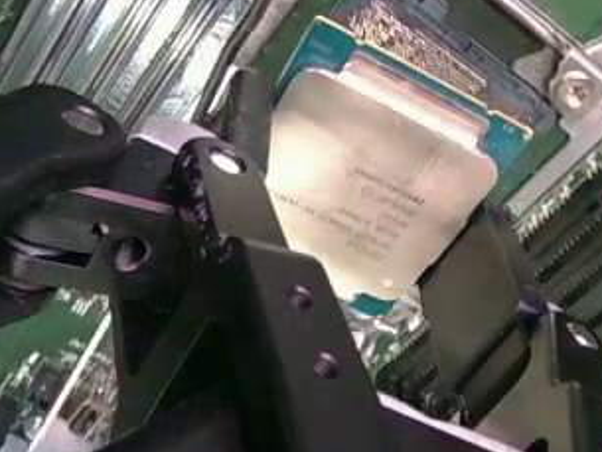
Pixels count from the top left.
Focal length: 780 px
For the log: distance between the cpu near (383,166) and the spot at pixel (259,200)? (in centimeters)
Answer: Roughly 4.1cm.
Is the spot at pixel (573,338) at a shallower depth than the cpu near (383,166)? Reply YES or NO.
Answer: YES
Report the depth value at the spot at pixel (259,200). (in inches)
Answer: I'd say 4.2in.
